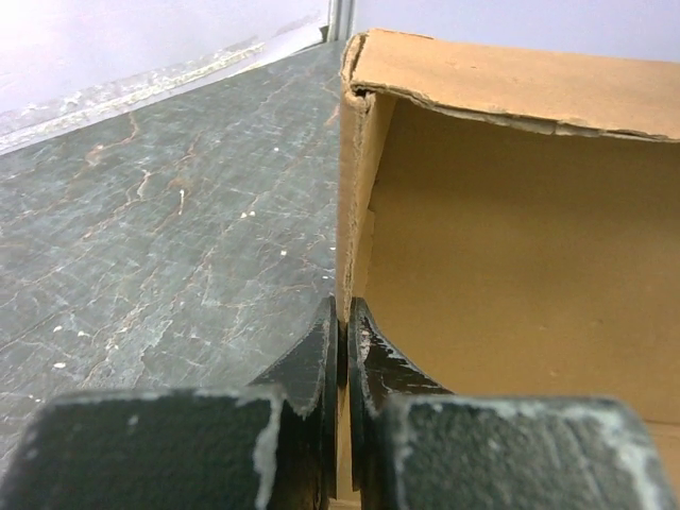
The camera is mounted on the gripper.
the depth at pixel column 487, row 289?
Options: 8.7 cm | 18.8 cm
18.8 cm
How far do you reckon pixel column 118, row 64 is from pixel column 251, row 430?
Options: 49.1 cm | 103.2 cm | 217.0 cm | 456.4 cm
49.1 cm
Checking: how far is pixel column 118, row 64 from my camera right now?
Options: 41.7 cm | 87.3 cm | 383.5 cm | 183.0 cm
41.7 cm
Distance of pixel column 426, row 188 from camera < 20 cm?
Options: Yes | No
Yes
